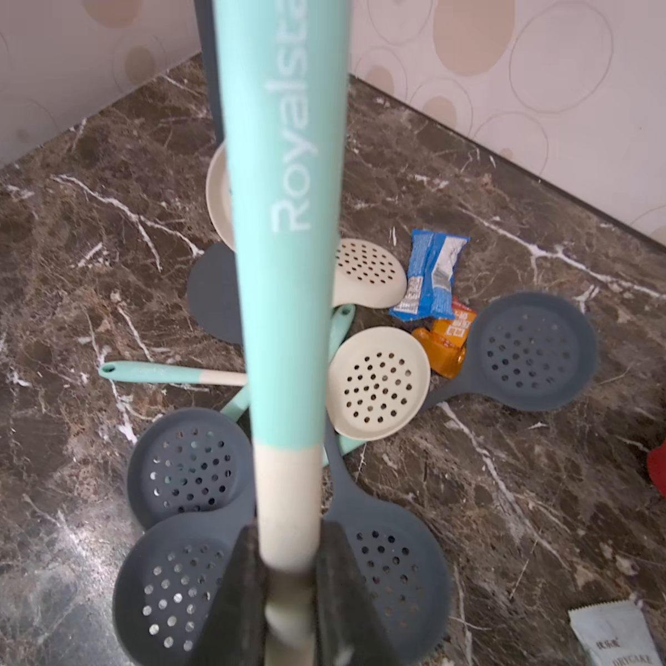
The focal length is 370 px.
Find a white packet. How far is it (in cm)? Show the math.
Pixel: (609, 627)
Endpoints: (581, 642), (648, 631)
Size in pixels = √((648 - 581)² + (642 - 631)²) = 68 px
Real size ≈ 5.0 cm
Distance from the camera = focal length · real size / size in pixels = 370 · 5.0 / 68 = 27.2 cm
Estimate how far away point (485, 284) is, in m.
0.412
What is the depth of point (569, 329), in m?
0.337
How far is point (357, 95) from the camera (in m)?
0.565
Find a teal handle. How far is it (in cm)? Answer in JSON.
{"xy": [121, 371], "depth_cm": 37.1}
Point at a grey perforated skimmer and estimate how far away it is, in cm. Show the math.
Pixel: (531, 343)
Endpoints: (509, 405), (511, 295)
Size in pixels = √((511 - 509)² + (405 - 295)²) = 110 px
Real size ≈ 9.8 cm
Distance from the camera = focal length · real size / size in pixels = 370 · 9.8 / 110 = 33.0 cm
